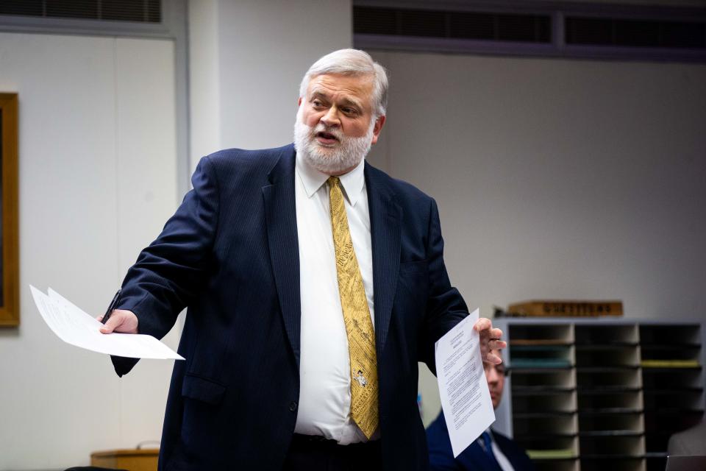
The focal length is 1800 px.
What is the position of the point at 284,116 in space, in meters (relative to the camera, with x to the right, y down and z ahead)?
(-0.31, -0.53, 8.02)

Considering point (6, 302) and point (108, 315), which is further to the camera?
point (6, 302)

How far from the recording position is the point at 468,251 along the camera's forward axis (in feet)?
33.6

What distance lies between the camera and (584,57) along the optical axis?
1067 cm

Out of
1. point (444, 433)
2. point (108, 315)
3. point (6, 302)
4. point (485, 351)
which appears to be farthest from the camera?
point (6, 302)

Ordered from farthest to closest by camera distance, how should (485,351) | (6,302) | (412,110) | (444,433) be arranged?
(412,110) > (6,302) > (444,433) > (485,351)

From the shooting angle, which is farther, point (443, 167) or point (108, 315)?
point (443, 167)

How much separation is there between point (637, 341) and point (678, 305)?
1.23 meters

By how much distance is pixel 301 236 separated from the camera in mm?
3805

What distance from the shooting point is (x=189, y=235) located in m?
3.57

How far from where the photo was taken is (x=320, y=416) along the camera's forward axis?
3.52 m

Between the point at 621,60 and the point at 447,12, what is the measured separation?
48.1 inches

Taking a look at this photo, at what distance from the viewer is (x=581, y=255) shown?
10578 millimetres

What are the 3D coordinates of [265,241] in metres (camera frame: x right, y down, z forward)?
(-0.18, 0.01, 3.65)

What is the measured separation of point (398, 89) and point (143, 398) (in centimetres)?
259

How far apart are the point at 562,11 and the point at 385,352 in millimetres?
7167

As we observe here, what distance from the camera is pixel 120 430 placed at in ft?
28.1

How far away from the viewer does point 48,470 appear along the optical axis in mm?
8398

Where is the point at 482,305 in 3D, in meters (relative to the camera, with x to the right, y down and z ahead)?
(0.74, 0.39, 10.20)

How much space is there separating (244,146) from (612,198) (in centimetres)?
346

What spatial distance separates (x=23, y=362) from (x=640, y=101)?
4.32m

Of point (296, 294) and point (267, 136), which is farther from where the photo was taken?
point (267, 136)

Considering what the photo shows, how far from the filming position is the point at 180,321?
8.49 m
